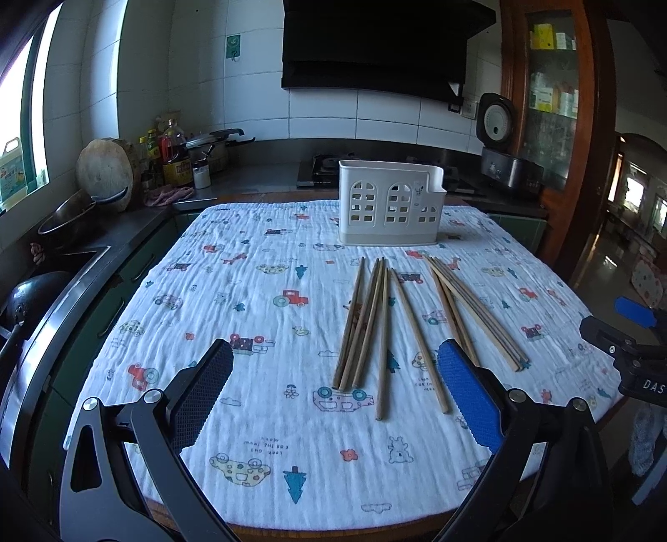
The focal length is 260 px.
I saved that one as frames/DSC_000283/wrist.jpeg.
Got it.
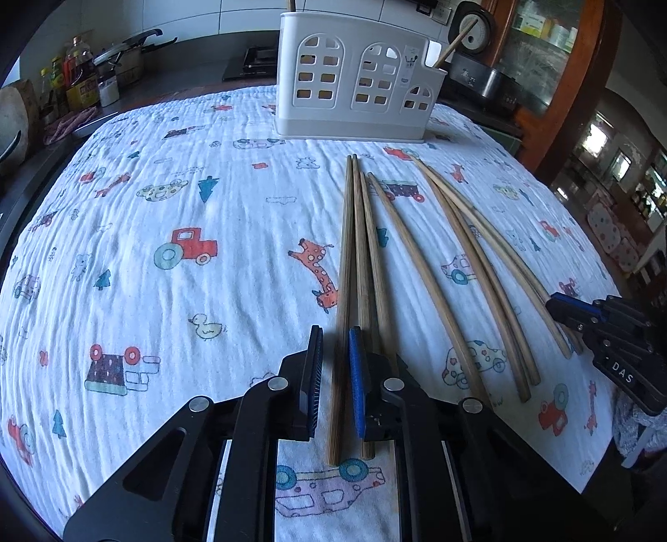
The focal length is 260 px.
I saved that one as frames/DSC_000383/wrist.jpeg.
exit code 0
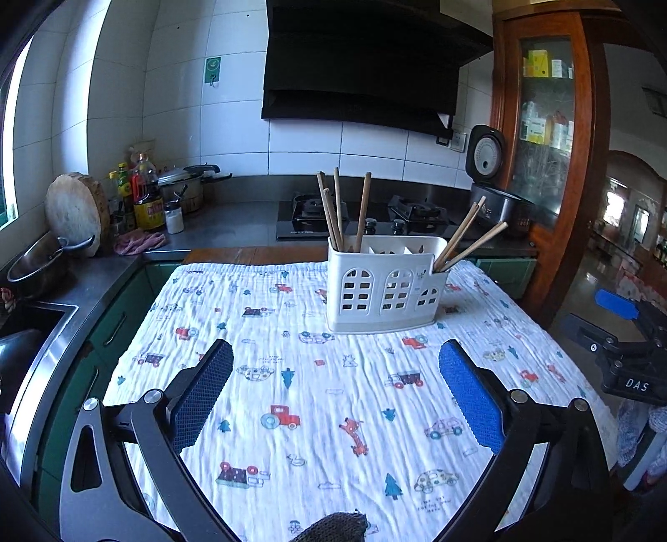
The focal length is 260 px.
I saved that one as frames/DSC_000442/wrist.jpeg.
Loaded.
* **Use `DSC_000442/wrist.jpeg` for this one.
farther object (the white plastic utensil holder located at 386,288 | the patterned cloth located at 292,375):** white plastic utensil holder
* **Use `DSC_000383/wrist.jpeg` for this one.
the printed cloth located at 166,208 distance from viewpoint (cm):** 16.4
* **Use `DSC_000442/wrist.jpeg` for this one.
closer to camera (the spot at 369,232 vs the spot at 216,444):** spot at 216,444
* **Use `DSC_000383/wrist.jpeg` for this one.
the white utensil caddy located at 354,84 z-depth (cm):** 21.1
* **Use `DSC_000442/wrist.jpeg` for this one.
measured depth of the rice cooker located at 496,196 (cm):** 92.1
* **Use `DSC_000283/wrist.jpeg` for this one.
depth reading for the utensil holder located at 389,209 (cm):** 42.6
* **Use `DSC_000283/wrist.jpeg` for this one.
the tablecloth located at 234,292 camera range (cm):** 34.3
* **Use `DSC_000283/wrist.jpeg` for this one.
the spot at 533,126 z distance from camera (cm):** 90.6
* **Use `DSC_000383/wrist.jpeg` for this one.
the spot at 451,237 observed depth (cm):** 18.9
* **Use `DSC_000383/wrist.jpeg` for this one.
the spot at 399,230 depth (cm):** 17.6
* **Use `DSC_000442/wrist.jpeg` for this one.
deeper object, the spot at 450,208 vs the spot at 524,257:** spot at 450,208
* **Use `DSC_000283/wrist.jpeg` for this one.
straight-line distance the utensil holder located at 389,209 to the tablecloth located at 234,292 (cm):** 28.3
